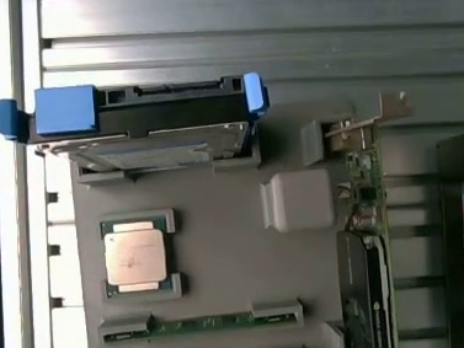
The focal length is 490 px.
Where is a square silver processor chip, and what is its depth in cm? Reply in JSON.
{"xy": [133, 253], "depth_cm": 34.9}
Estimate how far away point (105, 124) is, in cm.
21.8
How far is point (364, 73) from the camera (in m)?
0.38
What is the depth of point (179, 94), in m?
0.22
